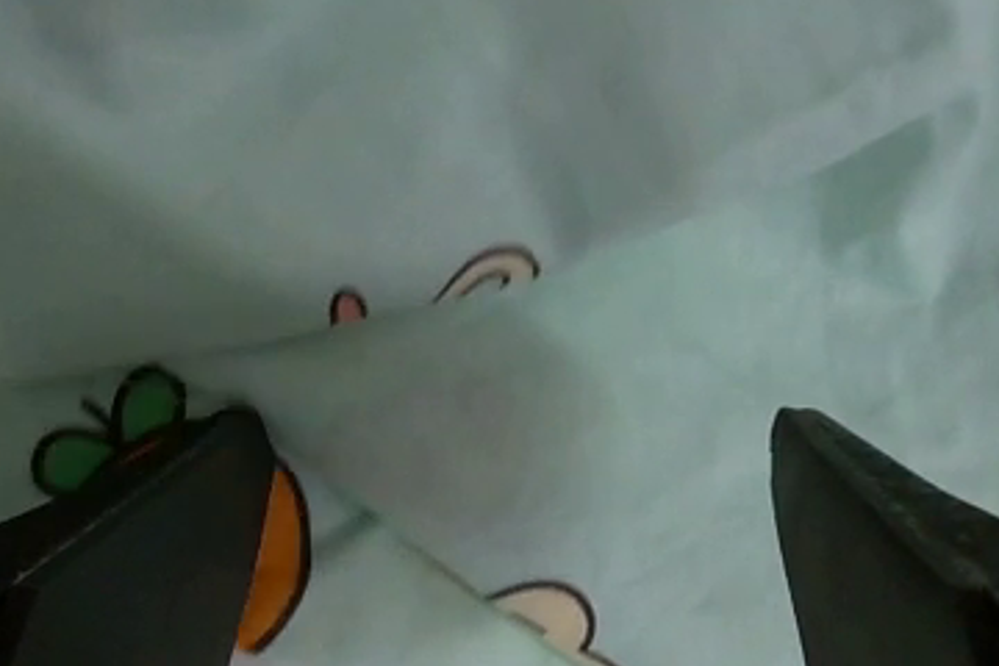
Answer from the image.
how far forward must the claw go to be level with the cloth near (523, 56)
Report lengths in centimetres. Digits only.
2.6
